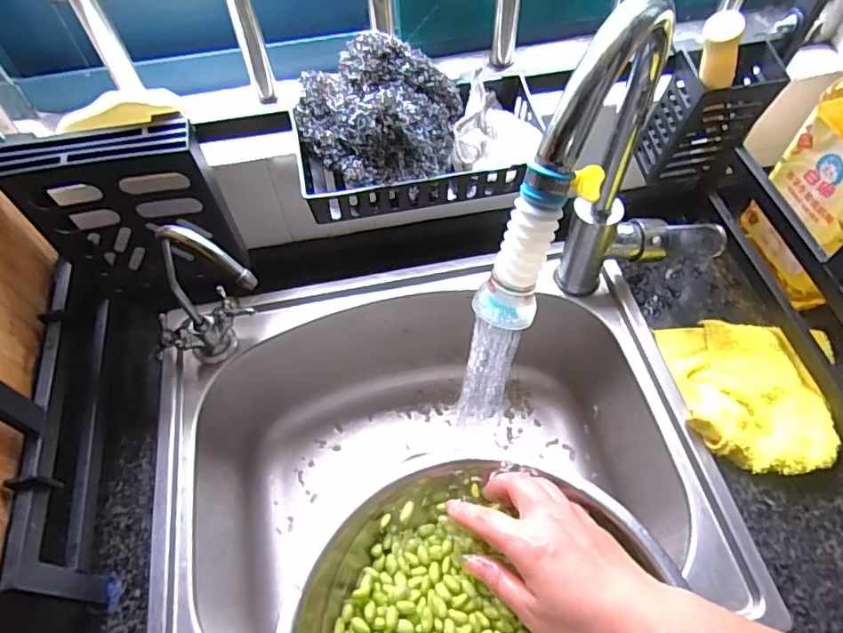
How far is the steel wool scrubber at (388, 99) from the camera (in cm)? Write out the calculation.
Opposite edges: (293, 111), (463, 111)
True span ≈ 11.9 cm
Apparent span = 463 − 293 = 170 px
Focal length ≈ 550 px
Depth = focal length × true span ÷ apparent span = 550 × 11.9 ÷ 170 = 38.5 cm
